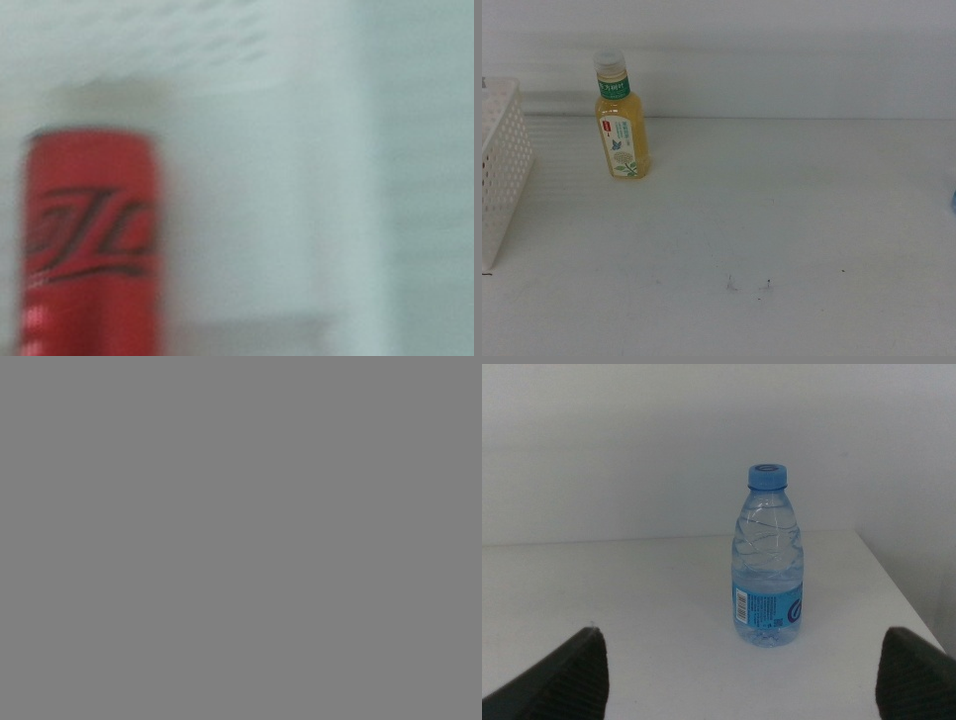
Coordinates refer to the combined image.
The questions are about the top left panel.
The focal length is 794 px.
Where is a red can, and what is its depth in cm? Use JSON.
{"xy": [87, 325], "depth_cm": 26.6}
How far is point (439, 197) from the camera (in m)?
0.352
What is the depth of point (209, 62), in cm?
33.0
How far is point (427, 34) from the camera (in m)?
0.364
